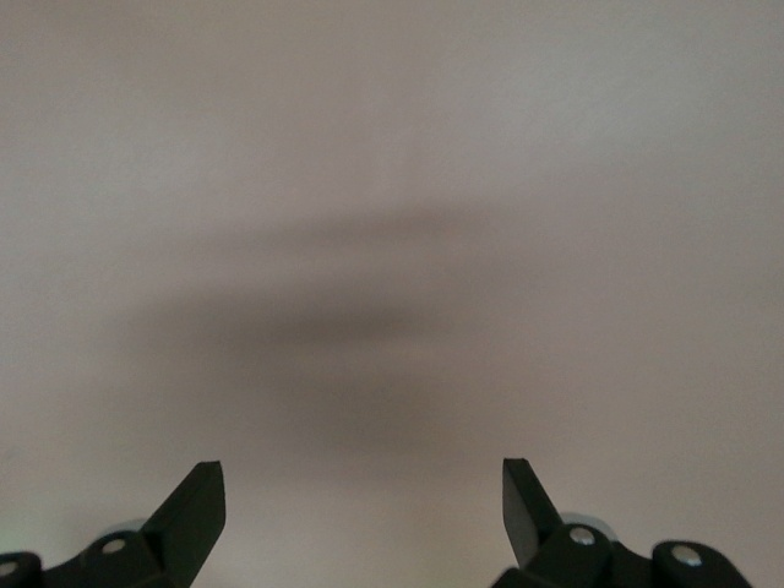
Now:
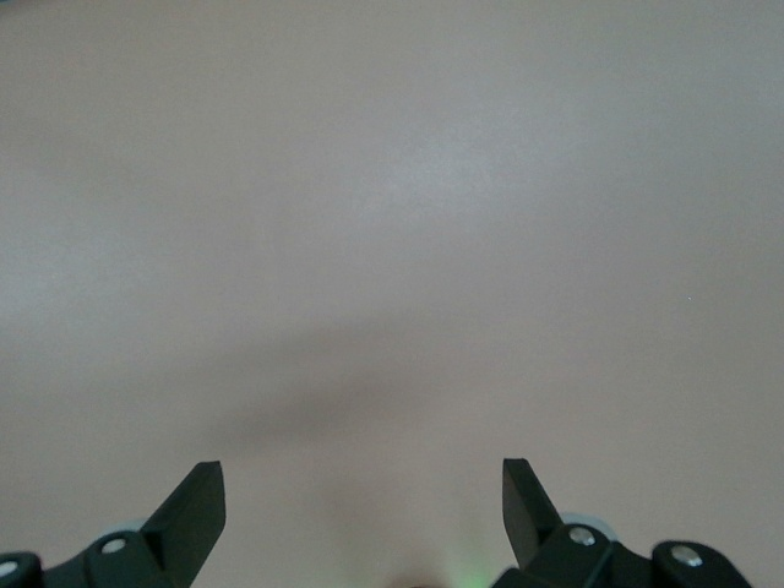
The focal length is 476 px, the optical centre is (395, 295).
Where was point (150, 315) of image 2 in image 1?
[230, 272]
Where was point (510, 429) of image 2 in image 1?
[675, 497]
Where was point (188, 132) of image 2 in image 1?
[298, 29]
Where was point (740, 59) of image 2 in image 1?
out of view
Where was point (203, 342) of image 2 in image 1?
[292, 316]
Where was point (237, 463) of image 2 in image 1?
[316, 460]
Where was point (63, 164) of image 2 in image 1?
[137, 62]
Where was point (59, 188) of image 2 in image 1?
[132, 94]
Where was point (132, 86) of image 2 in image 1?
out of view
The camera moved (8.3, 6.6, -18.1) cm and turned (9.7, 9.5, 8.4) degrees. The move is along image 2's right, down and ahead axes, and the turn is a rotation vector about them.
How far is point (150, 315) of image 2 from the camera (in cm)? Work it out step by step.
Same point in image 1: (230, 272)
Lens distortion: small
Without the rotation = (230, 272) rotated by (-9.7, -9.5, -8.4) degrees = (137, 387)
Parallax in y = 387 - 315 = 72 px
Pixels from centre = 387 - 295 = 92 px
Depth = (focal length * move down - pixels from centre * move ahead) / parallax = (476 * 6.6 - 92 * (-18.1)) / 72 = (3141.6 - (-1665.2)) / 72 = 4806.8 / 72 = 66.8 cm
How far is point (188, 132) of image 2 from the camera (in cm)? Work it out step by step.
Same point in image 1: (298, 29)
Lens distortion: small
Without the rotation = (298, 29) rotated by (-9.7, -9.5, -8.4) degrees = (191, 137)
Parallax in y = 137 - 132 = 5 px, too small to triangulate
Depth: about 63.7 cm
